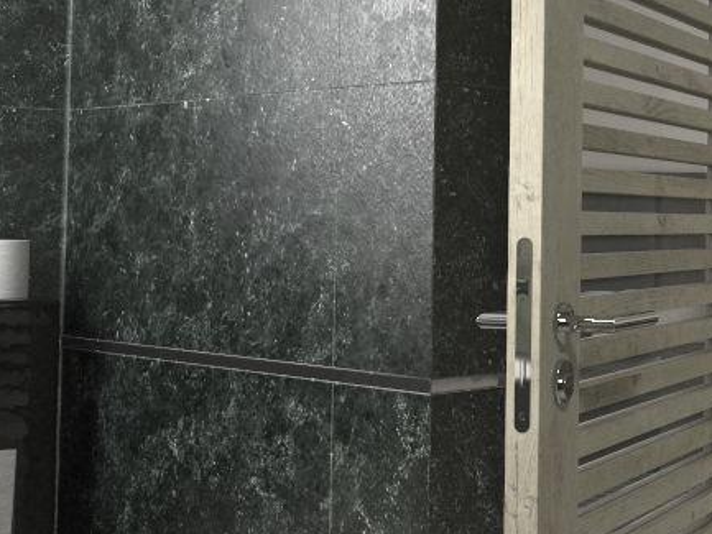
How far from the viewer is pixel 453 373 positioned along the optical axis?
2719mm

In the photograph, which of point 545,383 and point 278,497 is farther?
point 278,497

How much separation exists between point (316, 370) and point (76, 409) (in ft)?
3.08

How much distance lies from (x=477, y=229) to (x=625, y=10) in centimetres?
64

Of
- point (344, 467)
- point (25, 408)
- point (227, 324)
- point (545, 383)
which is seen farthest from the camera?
point (25, 408)

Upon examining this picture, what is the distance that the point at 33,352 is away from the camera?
346 centimetres

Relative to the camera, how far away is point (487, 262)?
2.76 meters

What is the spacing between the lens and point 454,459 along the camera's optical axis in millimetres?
2730

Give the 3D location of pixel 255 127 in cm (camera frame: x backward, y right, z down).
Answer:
(-311, -20, -29)

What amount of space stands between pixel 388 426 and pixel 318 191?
19.7 inches

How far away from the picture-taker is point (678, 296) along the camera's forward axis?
8.15 feet

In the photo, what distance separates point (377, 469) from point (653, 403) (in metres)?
0.60

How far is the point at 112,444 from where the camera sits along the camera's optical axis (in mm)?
3555

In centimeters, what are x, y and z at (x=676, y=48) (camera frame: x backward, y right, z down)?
(-246, 55, -38)

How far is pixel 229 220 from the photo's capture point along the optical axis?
319cm

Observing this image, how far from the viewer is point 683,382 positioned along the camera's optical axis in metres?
2.58

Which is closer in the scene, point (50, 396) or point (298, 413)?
point (298, 413)

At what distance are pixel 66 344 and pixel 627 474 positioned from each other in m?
1.81

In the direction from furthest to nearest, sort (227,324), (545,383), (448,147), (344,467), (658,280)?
(227,324) → (344,467) → (448,147) → (658,280) → (545,383)

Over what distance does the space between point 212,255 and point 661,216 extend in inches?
45.8

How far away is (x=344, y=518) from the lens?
114 inches

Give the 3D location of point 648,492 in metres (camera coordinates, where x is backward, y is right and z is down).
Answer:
(-2.38, 0.48, 0.38)

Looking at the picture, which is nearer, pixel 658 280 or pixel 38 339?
pixel 658 280
